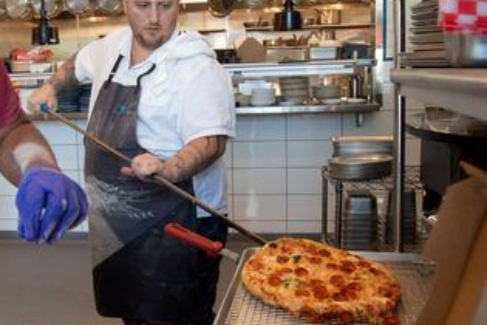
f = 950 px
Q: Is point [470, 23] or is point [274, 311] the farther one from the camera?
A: point [274, 311]
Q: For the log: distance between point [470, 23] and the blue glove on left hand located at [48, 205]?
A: 0.66 m
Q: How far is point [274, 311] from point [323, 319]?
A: 0.08 m
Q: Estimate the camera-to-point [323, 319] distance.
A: 1.42 m
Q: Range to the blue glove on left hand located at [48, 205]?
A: 1.40 m
